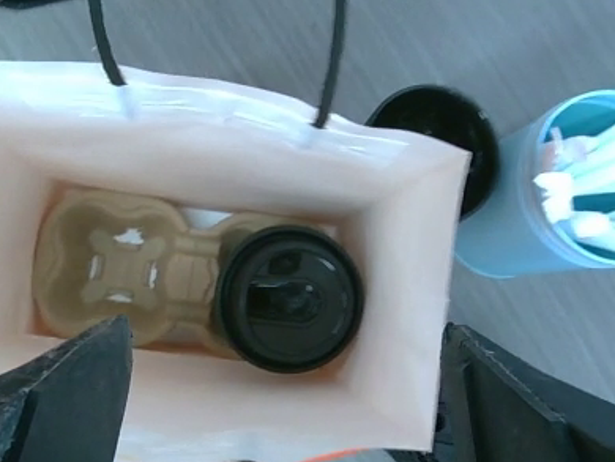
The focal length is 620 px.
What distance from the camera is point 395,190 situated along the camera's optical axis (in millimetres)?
293

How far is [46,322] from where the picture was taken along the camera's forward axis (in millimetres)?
413

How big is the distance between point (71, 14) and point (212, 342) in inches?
11.00

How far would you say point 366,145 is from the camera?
0.24m

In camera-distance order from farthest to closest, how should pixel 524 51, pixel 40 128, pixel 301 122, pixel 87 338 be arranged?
pixel 524 51 → pixel 40 128 → pixel 301 122 → pixel 87 338

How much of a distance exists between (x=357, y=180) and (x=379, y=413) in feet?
0.36

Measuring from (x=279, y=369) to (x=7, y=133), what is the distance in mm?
194

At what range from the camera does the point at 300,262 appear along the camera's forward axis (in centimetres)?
35.7

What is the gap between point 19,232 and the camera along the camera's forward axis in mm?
373

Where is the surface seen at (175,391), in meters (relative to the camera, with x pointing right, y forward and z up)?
(-0.070, 0.321, -0.085)

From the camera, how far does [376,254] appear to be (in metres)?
0.34

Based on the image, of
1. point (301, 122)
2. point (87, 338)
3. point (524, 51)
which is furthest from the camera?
point (524, 51)

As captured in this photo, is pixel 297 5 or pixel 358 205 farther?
pixel 297 5

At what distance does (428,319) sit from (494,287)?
0.29m

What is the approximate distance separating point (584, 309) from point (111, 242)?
15.24 inches

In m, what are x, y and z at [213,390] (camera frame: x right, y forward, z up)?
(-0.051, 0.333, -0.087)

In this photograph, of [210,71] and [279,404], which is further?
[210,71]

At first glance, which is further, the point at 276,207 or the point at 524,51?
the point at 524,51

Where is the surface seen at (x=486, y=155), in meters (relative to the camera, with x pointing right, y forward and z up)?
(0.113, 0.394, 0.047)

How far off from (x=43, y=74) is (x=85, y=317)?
240mm

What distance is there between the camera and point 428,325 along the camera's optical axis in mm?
239

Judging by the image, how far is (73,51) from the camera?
1.584 ft

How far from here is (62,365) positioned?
10.5cm
